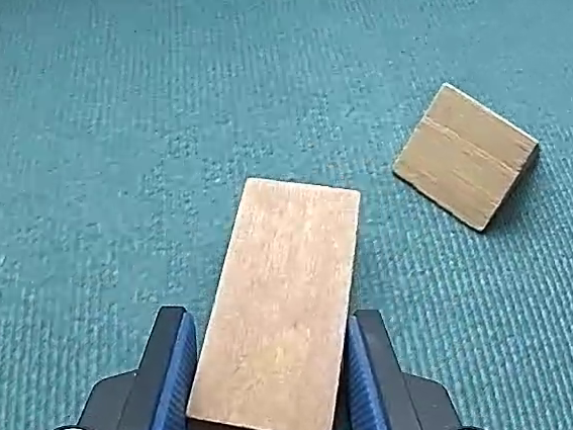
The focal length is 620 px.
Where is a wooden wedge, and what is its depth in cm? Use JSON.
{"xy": [465, 157], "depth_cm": 15.2}
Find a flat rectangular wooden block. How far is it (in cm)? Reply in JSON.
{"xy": [278, 309], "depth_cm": 12.0}
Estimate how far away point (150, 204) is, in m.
0.155
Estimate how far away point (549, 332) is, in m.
0.133
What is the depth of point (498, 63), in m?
0.196
